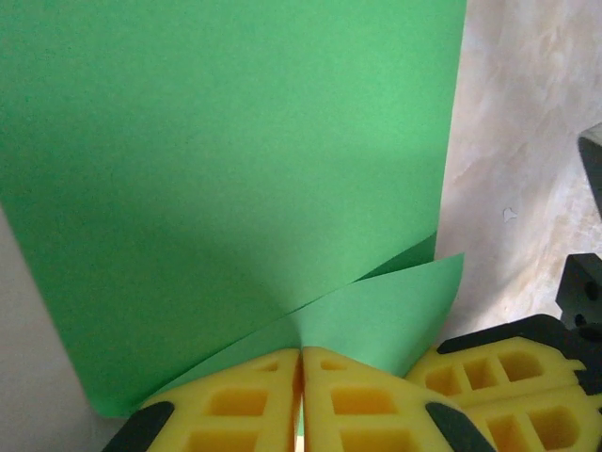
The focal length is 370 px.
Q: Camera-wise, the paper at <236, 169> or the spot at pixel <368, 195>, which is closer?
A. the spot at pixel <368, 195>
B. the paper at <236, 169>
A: B
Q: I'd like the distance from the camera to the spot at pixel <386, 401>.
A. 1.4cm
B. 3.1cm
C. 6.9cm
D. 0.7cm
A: C
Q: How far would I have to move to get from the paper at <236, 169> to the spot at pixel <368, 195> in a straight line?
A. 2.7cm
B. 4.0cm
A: B
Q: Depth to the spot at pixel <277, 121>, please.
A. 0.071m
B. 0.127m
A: A
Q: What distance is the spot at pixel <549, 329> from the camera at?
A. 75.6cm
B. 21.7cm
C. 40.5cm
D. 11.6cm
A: D
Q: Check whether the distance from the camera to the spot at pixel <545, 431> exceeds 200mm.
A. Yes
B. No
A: B
